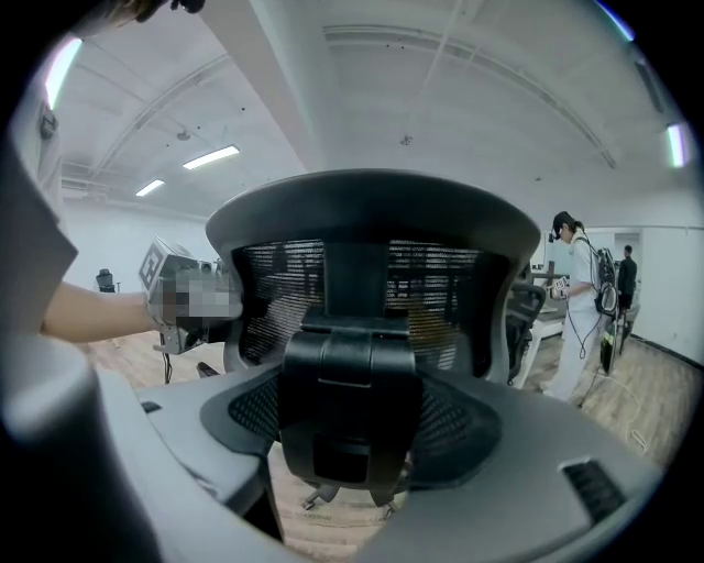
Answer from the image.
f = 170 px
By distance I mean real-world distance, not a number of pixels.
Query: I want to know how far point <235, 157> is from point <283, 150>.
Result: 1.13 m.
Query: how far apart point <248, 141> and point <483, 148>
Result: 4.52 m.
Query: How far away from the viewer does point <283, 150> sit?
Result: 2.80 m.
Query: Estimate how far from the lens point <235, 157> is.
Result: 2.70 m.
Query: Less than 1.1 m between the lens and point <248, 141>? Reply YES or NO.
Result: NO.
Query: Who's farther from the camera here, point <483, 148> or point <294, 133>?
Result: Point <483, 148>.
